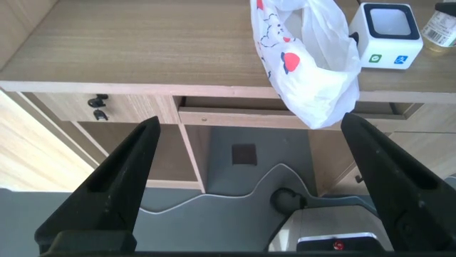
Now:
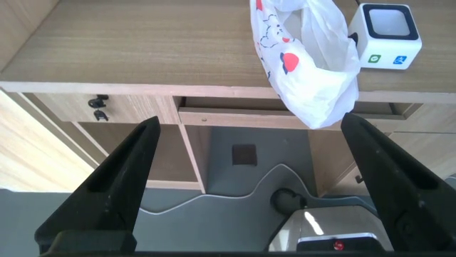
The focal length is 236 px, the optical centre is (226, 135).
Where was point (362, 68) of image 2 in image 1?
[363, 68]
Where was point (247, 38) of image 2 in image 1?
[247, 38]
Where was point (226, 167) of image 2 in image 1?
[226, 166]
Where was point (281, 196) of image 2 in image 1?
[281, 196]
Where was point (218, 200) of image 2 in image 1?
[218, 200]
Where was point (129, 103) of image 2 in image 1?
[129, 103]
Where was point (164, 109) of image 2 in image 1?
[164, 109]
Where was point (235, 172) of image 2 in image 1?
[235, 172]
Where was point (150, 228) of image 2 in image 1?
[150, 227]
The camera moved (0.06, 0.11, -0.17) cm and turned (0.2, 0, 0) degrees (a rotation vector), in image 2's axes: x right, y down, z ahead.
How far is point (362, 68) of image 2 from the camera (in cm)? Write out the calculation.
In image 1: (363, 68)
Lens distortion: small
Without the rotation = (363, 68) rotated by (-0.2, 0, 0) degrees = (363, 69)
Parallax in x = 363 - 362 = 1 px, too small to triangulate
Depth ≈ 44.2 cm
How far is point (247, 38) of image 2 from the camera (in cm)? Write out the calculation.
In image 1: (247, 38)
Lens distortion: small
Without the rotation = (247, 38) rotated by (-0.2, 0, 0) degrees = (247, 39)
Parallax in y = 39 - 38 = 1 px, too small to triangulate
Depth ≈ 48.7 cm
